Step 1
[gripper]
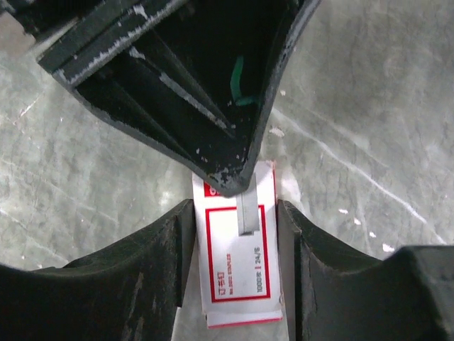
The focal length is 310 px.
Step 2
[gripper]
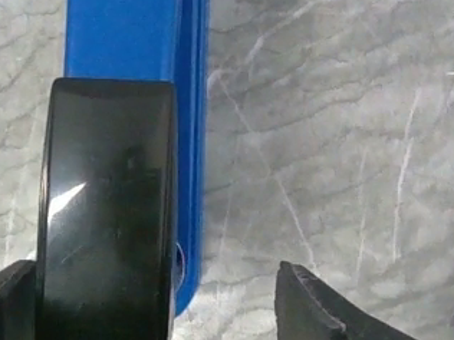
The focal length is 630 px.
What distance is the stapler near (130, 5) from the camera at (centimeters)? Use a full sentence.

The stapler near (130, 5) sits 12.9 cm from the camera.

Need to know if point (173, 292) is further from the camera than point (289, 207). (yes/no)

No.

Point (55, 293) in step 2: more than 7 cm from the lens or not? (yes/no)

Yes.

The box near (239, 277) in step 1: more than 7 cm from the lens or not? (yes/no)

Yes.

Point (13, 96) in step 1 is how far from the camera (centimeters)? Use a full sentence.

Seen from the camera, point (13, 96) in step 1 lies at a depth of 15.8 cm.

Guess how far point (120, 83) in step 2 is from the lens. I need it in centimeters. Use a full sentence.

Point (120, 83) in step 2 sits 12.5 cm from the camera.

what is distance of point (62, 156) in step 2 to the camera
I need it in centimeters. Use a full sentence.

The photo places point (62, 156) in step 2 at a depth of 12.3 cm.

